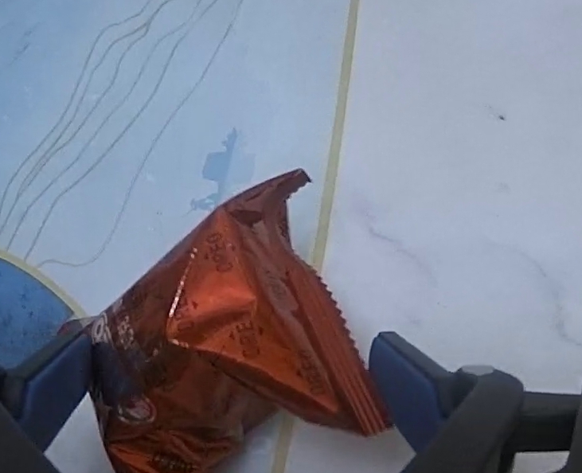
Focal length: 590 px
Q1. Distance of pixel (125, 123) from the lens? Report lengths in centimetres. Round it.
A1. Roughly 23 cm.

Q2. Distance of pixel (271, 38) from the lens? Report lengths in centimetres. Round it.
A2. Roughly 25 cm.

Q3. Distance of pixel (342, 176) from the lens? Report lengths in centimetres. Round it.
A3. Roughly 22 cm.

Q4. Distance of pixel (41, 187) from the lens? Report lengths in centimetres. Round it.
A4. Roughly 23 cm.

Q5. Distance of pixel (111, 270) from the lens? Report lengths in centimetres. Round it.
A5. Roughly 21 cm.

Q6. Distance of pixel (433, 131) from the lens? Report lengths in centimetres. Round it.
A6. Roughly 22 cm.

